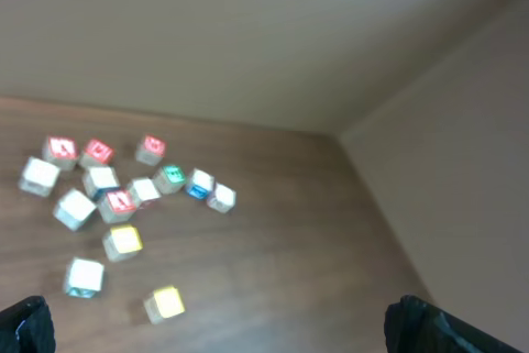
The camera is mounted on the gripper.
Suppose the bee cube located at [164, 307] gets nudged to the right in the picture; would it end up more centred? Return JSON. -> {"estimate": "yes"}
Which half of the photo would you search to find the red marking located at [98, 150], right or left? Return JSON. -> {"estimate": "left"}
If the image centre were the origin and the x-axis pointed right, would the red marking's x value be negative or positive? Return JSON. -> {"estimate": "negative"}
To bring the bee cube located at [164, 307] within the gripper's grasp, should the gripper travel toward the camera image's right side? Return JSON. -> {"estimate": "no"}
